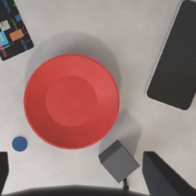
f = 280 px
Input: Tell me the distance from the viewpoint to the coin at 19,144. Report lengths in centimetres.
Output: 43.0 centimetres
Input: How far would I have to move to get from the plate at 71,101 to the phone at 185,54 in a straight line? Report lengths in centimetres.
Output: 18.5 centimetres
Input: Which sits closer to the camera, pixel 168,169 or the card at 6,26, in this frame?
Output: pixel 168,169
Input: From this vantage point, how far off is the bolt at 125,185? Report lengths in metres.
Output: 0.449 metres
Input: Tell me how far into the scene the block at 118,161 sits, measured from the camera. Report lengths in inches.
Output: 16.1 inches
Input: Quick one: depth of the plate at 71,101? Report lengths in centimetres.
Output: 43.1 centimetres
